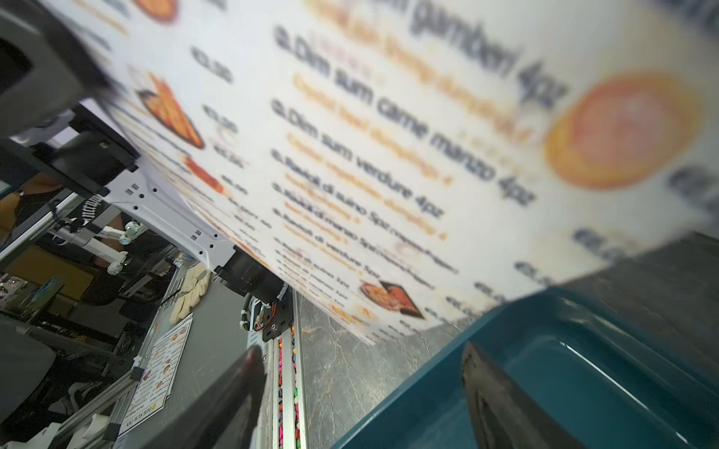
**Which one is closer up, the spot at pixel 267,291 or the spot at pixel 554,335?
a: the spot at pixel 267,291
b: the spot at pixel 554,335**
b: the spot at pixel 554,335

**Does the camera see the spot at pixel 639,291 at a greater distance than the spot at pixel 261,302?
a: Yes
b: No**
b: No

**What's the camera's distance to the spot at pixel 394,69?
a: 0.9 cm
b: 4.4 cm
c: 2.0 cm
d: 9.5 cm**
b: 4.4 cm

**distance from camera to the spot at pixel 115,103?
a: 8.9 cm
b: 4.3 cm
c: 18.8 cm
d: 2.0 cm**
a: 8.9 cm

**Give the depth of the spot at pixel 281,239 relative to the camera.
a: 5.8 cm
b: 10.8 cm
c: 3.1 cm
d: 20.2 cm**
b: 10.8 cm

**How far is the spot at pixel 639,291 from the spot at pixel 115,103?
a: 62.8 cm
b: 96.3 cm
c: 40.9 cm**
c: 40.9 cm

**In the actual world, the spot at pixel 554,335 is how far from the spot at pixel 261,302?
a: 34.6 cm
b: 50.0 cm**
b: 50.0 cm

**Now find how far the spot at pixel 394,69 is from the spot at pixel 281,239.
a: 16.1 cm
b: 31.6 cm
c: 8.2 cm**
c: 8.2 cm

